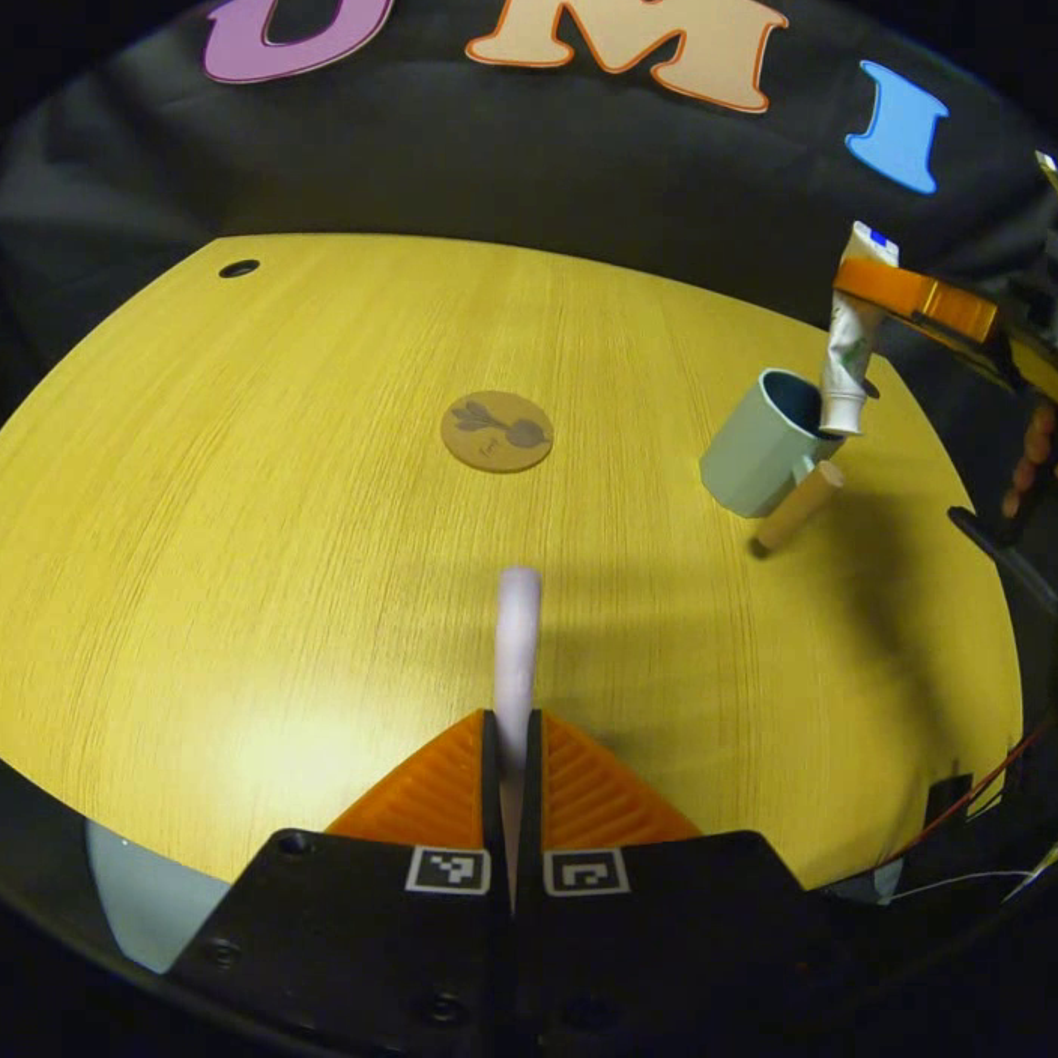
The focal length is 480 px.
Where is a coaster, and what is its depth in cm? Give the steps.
Location: (495, 429)
Opposite edges: (441, 431), (552, 431)
Span in the image = 552 - 441 = 111 px
True span ≈ 8.5 cm
Distance = focal length * true span / span in the image = 480 * 8.5 / 111 = 36.8 cm
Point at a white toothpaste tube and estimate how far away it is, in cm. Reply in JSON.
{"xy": [855, 316], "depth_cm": 18.9}
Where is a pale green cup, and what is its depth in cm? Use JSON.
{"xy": [768, 447], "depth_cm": 29.4}
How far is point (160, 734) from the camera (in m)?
0.193
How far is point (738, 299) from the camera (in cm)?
58.6
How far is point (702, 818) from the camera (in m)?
0.219
